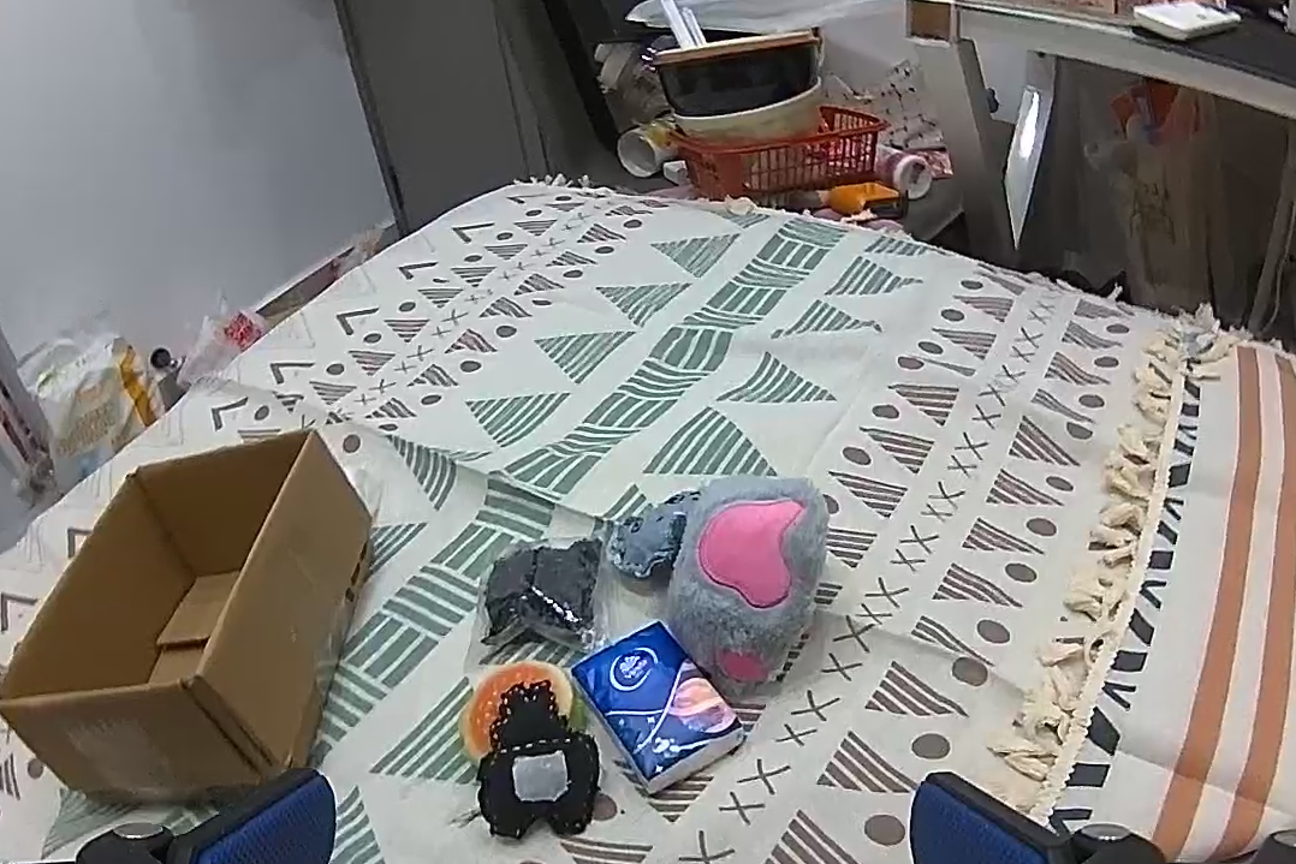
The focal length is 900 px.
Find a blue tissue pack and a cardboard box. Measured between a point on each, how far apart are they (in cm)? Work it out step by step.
Blue tissue pack: at (664, 713), depth ~ 40.5 cm
Cardboard box: at (170, 631), depth ~ 53.5 cm
Offset across the image ~ 31.5 cm
Depth offset = 53.5 - 40.5 = 13.0 cm
Straight-line distance = sqrt(offset across the image**2 + depth offset**2) = sqrt(31.5**2 + 13.0**2) = 34.1 cm
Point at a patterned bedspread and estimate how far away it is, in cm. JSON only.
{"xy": [1105, 544], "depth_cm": 45.8}
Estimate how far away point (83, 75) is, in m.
1.206
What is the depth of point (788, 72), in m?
0.739
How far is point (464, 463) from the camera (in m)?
0.576
